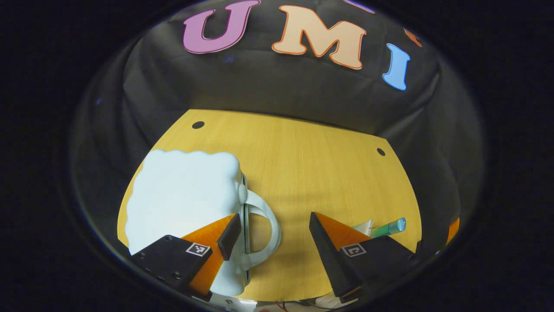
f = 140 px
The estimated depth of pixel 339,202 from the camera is 34.9 cm.
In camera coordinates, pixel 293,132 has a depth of 52.8 cm.
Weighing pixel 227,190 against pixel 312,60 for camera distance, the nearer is pixel 227,190.
